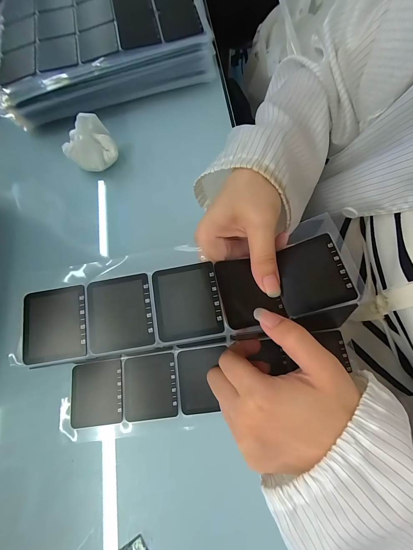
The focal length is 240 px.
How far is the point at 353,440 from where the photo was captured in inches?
5.61

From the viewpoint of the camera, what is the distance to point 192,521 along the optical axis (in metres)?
0.209

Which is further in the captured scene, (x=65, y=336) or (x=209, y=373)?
(x=209, y=373)

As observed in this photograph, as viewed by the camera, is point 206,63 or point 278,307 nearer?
point 278,307

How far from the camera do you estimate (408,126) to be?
8.13 inches

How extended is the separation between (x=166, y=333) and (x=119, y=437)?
0.390 feet

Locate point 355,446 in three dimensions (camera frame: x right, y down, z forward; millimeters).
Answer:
(89, 102, 141)

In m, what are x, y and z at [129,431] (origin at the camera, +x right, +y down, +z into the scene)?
(-0.069, 0.141, 0.213)

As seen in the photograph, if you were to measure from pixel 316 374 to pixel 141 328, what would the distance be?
12.6 cm

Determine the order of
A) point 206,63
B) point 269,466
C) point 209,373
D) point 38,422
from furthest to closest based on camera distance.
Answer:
point 38,422 > point 206,63 > point 209,373 > point 269,466

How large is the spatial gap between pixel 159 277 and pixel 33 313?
4.12 inches

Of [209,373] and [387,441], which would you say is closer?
[387,441]

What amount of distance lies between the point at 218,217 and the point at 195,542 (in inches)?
10.88

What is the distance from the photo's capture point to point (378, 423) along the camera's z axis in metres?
0.144

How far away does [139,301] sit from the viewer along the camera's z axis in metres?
0.185

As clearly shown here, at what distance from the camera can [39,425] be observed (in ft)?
1.192

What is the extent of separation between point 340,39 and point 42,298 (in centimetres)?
38.9

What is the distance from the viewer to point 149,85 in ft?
1.021

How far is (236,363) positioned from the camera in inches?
7.09

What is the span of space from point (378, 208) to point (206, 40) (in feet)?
0.918

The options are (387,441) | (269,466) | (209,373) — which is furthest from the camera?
(209,373)

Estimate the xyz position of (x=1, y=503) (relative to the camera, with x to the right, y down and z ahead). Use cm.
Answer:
(-24.3, 27.2, 27.9)

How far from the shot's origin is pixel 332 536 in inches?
5.21
